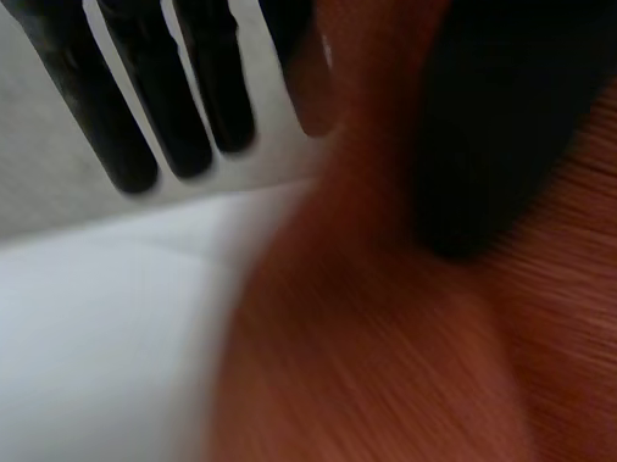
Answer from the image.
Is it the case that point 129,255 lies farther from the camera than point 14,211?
No
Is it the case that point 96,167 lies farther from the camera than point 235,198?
No
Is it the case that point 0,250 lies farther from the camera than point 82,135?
No
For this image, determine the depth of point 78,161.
23.0 in
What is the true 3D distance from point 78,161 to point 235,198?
8.6 in
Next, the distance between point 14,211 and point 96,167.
4.5 in
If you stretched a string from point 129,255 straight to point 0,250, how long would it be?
6.7 in
